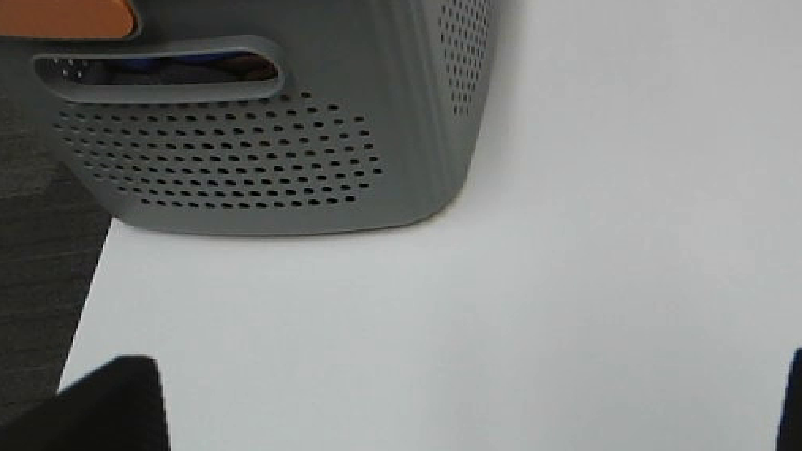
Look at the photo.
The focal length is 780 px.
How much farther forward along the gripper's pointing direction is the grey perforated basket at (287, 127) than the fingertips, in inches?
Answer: 10.7
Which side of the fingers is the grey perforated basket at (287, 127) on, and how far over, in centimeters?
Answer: left: 8.8
